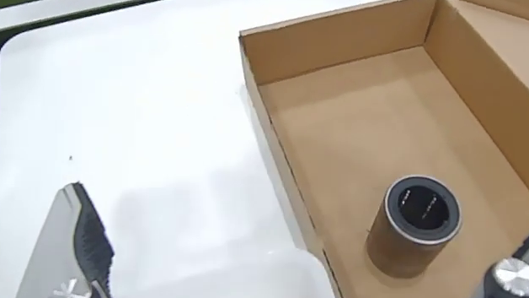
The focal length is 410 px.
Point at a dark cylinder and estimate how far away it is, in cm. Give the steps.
Position in the image: (427, 219)
Edges: (382, 201), (439, 252)
Apparent size = sqrt((439 - 382)**2 + (252 - 201)**2) = 76 px
Physical size ~ 4.7 cm
Distance = focal length * physical size / apparent size = 410 * 4.7 / 76 = 25.4 cm
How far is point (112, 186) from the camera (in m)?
0.352
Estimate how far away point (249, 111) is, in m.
0.397
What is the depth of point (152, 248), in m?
0.319
